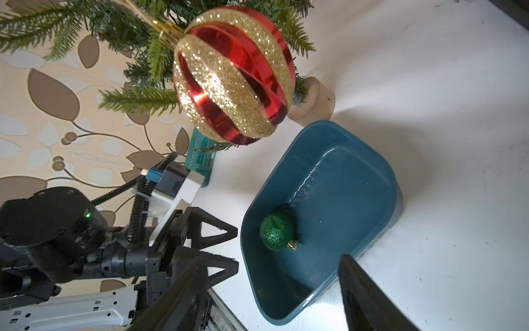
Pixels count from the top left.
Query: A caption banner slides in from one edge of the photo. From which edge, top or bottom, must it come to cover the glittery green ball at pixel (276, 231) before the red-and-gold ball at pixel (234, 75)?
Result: bottom
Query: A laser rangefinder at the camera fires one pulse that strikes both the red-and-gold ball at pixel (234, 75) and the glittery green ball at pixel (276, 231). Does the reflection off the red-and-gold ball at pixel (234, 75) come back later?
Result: no
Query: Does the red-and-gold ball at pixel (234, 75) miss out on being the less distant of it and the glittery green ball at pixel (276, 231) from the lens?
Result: no
